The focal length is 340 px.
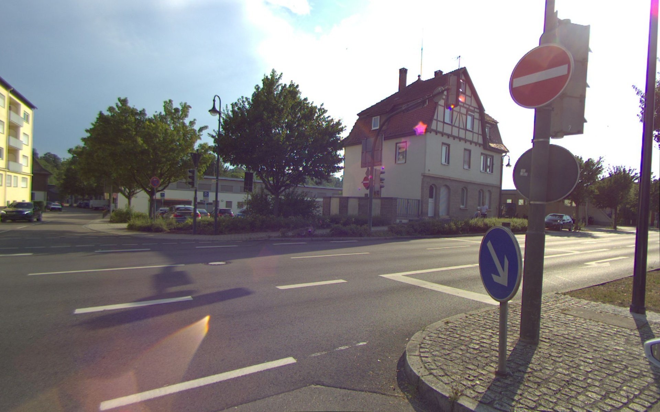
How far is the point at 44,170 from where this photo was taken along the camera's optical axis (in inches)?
2456

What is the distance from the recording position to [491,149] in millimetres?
29708

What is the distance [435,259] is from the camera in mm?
9925

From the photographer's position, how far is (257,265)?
8.41 m

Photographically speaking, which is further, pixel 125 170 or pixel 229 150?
pixel 125 170

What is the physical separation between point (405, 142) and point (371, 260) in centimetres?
1741

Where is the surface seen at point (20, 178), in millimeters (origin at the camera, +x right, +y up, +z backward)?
(-39158, 3604, -42518)

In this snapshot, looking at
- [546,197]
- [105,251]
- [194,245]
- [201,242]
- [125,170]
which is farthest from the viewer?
[125,170]

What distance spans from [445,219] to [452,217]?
106 centimetres

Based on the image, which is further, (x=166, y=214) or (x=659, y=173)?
(x=659, y=173)

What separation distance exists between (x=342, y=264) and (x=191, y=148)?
1637 cm

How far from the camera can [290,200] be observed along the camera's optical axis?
22.4 metres

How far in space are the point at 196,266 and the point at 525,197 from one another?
7267mm

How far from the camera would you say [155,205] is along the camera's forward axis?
118 ft

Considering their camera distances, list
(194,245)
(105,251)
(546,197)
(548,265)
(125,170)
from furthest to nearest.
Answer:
(125,170)
(194,245)
(105,251)
(548,265)
(546,197)

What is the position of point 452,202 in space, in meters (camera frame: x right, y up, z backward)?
(9.40, 0.44, -26.41)

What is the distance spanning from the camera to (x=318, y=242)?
1376cm

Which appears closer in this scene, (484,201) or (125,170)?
(125,170)

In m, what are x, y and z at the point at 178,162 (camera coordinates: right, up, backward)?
(-9.30, 2.68, -20.48)

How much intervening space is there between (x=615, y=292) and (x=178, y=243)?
12537 millimetres

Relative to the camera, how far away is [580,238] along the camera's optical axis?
19.2 m

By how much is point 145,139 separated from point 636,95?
21949 mm

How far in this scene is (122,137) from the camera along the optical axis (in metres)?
20.9
